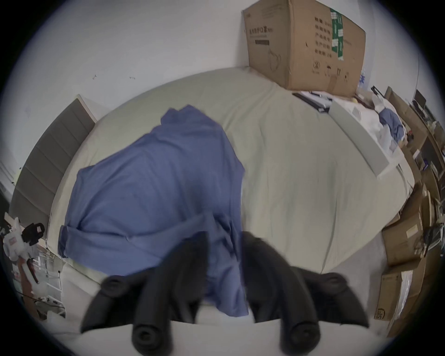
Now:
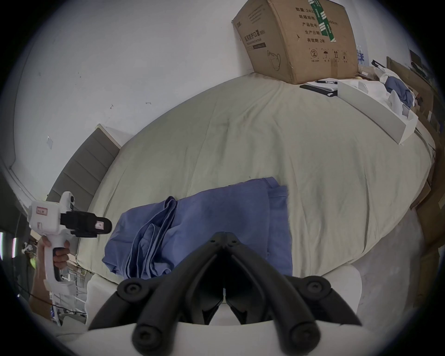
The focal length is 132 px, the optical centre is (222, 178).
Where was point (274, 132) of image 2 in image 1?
[256, 139]
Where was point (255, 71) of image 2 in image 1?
[250, 66]
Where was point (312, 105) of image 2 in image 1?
[300, 117]
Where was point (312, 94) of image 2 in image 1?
[303, 105]
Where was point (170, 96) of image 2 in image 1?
[156, 74]
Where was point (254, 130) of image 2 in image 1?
[236, 131]
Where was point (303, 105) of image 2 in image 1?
[291, 115]
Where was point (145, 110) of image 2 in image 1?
[128, 85]
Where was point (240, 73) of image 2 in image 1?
[234, 64]
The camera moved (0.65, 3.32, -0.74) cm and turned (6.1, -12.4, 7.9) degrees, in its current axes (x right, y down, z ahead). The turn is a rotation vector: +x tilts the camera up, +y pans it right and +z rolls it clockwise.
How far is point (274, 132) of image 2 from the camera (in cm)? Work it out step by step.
Match in image 1: (256, 139)
Lens distortion: too large to triangulate
Depth ≈ 28.6 cm
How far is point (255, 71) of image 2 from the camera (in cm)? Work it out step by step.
Match in image 1: (250, 66)
Lens distortion: too large to triangulate
Depth ≈ 81.5 cm
